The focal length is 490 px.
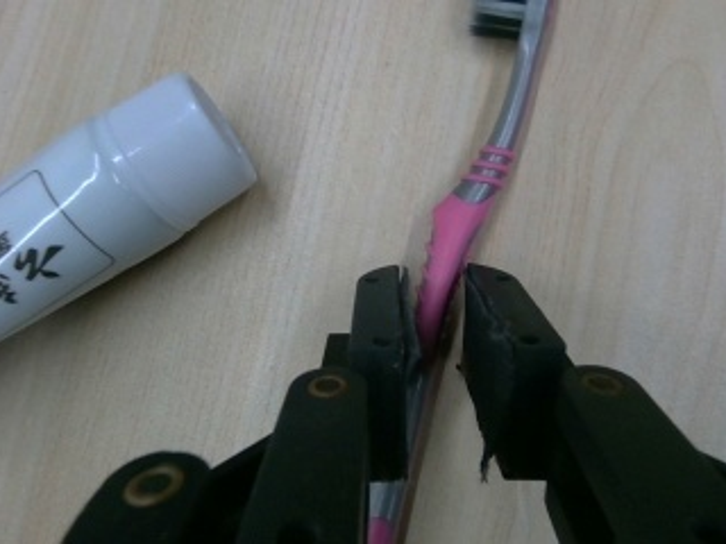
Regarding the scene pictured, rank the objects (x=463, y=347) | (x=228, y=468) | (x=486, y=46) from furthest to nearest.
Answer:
(x=486, y=46), (x=463, y=347), (x=228, y=468)

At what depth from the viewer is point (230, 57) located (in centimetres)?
12.4

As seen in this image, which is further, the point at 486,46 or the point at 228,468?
the point at 486,46

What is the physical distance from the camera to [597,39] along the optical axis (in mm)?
114

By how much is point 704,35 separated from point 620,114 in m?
0.028

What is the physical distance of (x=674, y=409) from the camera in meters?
0.105

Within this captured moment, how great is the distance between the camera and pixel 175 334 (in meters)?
0.120

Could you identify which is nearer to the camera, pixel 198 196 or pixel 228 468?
pixel 228 468

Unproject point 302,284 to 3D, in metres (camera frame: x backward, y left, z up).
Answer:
(-0.117, 0.014, -0.003)

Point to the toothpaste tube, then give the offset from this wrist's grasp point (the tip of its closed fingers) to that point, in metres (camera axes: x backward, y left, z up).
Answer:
[51, 227], offset (0.019, 0.074, 0.016)

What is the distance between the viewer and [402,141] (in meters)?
0.117

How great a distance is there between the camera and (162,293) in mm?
121

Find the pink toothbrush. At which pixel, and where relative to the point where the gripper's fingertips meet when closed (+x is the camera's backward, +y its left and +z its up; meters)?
(454, 243), offset (0.019, -0.001, 0.013)

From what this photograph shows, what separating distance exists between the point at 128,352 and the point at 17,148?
0.195 feet

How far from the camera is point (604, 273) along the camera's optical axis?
0.109 metres

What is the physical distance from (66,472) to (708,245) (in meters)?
0.158

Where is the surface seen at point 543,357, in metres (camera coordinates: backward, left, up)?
(-0.068, -0.026, -0.012)

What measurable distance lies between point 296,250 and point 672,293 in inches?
3.43

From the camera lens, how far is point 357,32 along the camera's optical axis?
12.1 centimetres
